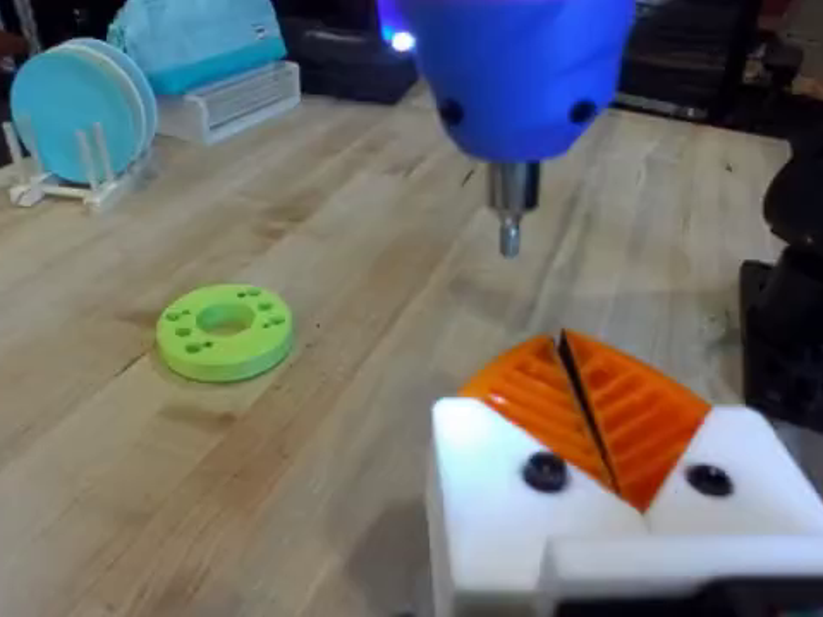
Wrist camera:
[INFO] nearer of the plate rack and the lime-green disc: the lime-green disc
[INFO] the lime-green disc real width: 8.7 centimeters
